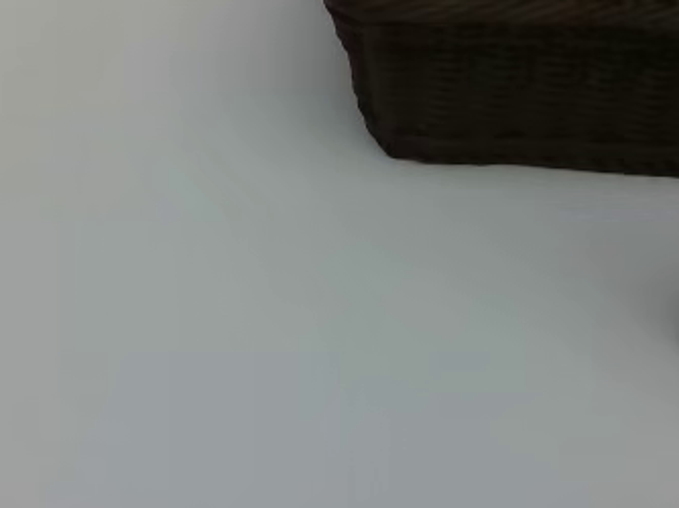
Question: Which sits closer to the camera, the spot at pixel (200,401) or the spot at pixel (495,161), in this frame? Reply in plain English.
Answer: The spot at pixel (200,401) sits closer.

Question: What is the depth value of the spot at pixel (352,289) (inches)? Reply in plain English.
Answer: Roughly 20.0in from the viewpoint.

Question: How far does the spot at pixel (289,135) lie from the point of view of this shot (inches)? Reply in plain English.
Answer: Maybe 22.5in.

Question: What's the distance from my viewpoint to the spot at pixel (251,252) (inches)? Reply in plain English.
Answer: 20.4in.

Question: Give me the range from the camera to the spot at pixel (3,216). (in inches) Reply in plain English.
Answer: The camera is 20.8in from the spot at pixel (3,216).

